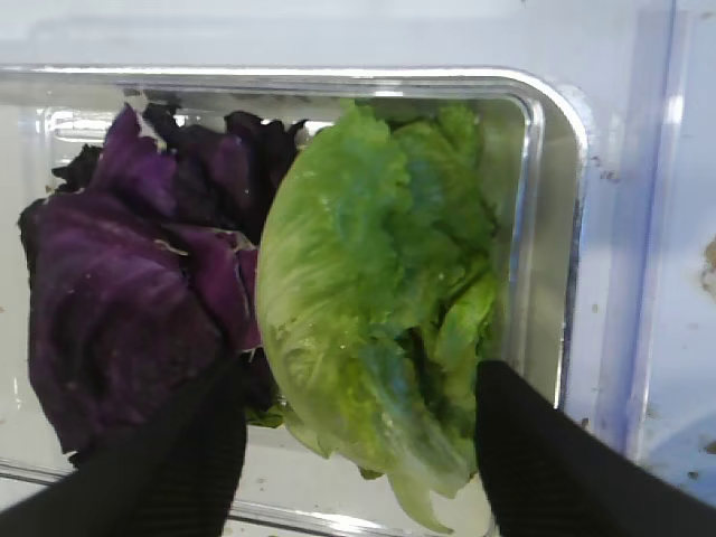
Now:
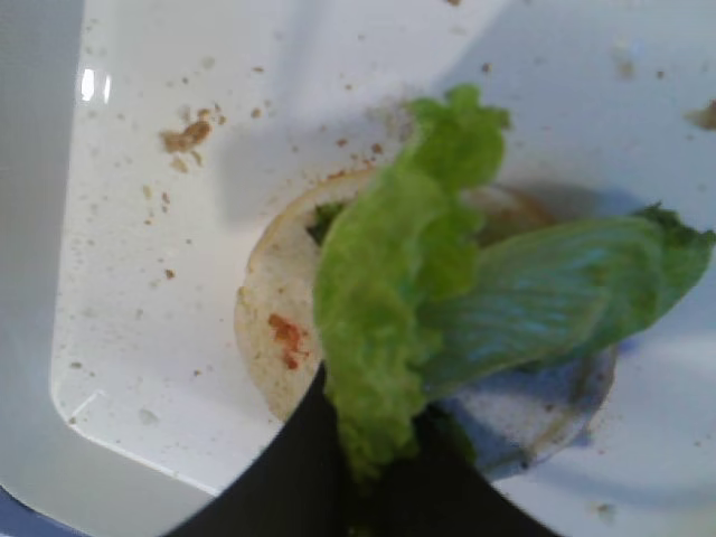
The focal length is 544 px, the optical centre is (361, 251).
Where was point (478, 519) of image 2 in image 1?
on the gripper
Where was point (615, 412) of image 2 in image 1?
out of view
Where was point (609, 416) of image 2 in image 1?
out of view
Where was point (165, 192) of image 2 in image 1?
out of view
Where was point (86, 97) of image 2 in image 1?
out of view
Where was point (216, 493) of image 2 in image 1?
on the gripper
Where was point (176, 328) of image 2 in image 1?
out of view
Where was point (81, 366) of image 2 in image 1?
out of view
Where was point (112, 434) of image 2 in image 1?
out of view
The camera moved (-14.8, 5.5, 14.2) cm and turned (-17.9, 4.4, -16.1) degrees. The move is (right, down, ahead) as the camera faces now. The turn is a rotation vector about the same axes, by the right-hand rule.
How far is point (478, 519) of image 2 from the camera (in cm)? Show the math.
In image 1: it moves with the camera, so can't triangulate
Depth ≈ 6.4 cm
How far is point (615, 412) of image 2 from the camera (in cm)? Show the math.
In image 1: out of view, so can't triangulate
Depth ≈ 14.2 cm
